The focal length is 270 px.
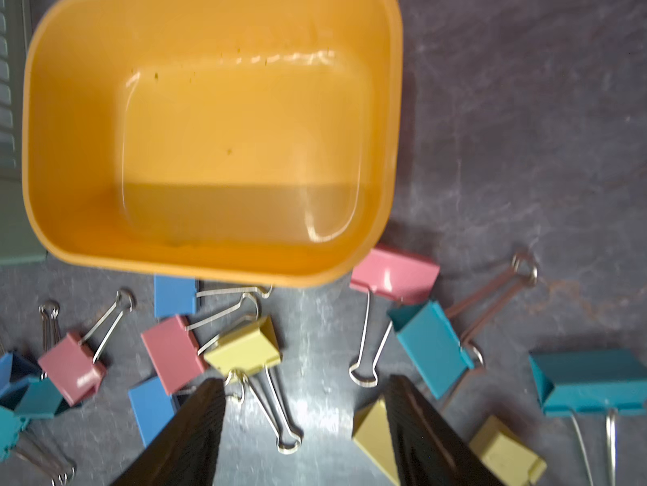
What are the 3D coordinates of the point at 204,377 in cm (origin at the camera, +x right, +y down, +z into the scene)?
(-10.3, 10.7, 22.7)

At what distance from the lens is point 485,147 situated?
187 millimetres

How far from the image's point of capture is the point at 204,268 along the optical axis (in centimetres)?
15.3

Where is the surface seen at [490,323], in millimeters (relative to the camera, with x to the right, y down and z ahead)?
(110, 50, 191)

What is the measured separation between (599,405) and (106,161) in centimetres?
38.9

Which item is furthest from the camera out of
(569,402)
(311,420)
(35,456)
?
(35,456)

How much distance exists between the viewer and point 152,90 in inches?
8.91

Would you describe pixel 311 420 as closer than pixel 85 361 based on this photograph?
Yes

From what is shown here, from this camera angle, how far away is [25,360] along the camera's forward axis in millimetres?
256

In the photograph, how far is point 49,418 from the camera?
0.257 metres

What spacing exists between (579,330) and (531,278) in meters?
0.040

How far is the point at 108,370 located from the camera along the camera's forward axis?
0.244 metres

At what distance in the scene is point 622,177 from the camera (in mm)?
177

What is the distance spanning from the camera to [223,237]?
0.721 feet

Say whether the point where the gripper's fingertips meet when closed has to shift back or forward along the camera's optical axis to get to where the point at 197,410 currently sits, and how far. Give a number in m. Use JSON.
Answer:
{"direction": "back", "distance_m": 0.022}

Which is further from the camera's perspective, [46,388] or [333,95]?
[46,388]

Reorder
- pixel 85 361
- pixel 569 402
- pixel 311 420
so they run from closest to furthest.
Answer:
pixel 569 402
pixel 311 420
pixel 85 361

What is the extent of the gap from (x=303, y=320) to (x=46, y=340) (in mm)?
270

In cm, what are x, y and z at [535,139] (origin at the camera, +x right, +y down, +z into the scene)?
(13.3, -6.1, 18.3)

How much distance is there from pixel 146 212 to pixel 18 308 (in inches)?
7.34

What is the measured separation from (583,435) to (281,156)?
26.4cm

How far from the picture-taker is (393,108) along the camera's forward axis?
5.53 inches

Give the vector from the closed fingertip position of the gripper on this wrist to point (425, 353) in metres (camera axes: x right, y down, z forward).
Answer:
(0.069, 0.014, 0.078)

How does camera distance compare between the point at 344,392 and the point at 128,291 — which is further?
the point at 128,291

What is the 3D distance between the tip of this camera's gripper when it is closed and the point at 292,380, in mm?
131

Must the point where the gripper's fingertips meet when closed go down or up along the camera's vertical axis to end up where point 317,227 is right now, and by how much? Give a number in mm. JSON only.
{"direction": "up", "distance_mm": 61}
